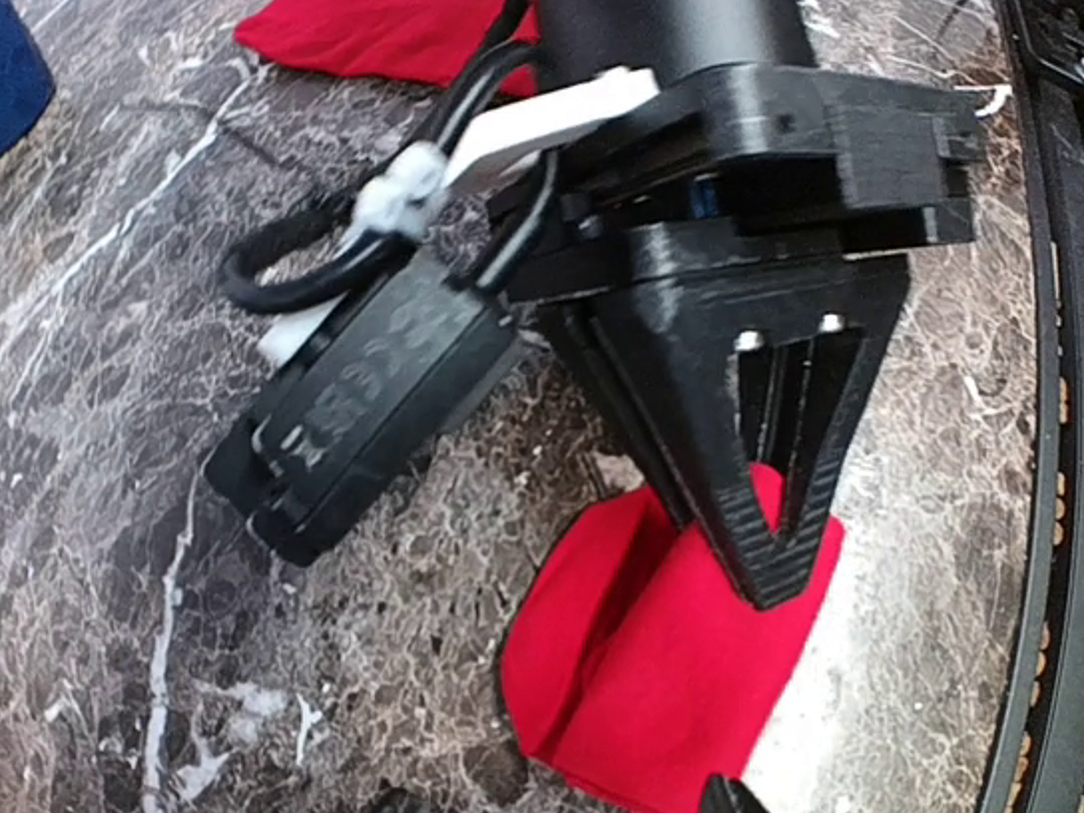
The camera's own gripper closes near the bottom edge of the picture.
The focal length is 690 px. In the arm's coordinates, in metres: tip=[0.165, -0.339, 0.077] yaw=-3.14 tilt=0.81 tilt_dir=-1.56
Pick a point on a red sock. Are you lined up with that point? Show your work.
Red sock: at (648, 678)
Going straight down, the gripper lands at: (564, 782)
Gap right in the picture ≈ 0.018 m
Gap up in the picture ≈ 0.022 m
Picture right, in the arm's axes = (cos(yaw), sin(yaw)) = (cos(-3.14), sin(-3.14)) = (-1.000, -0.002)
Picture up, in the arm's axes = (-sin(yaw), cos(yaw)) = (0.002, -1.000)
Move = gap right × picture right + gap up × picture up = 0.018 × (-1.000, -0.002) + 0.022 × (0.002, -1.000) = (-0.018, -0.022) m
New position = tip + move = (0.165, -0.339) + (-0.018, -0.022) = (0.147, -0.361) m
Length of the move = √((-0.018)² + (-0.022)²) = 0.028 m
Lined up (within 0.02 m)? 0.028 ≥ 0.02, so no
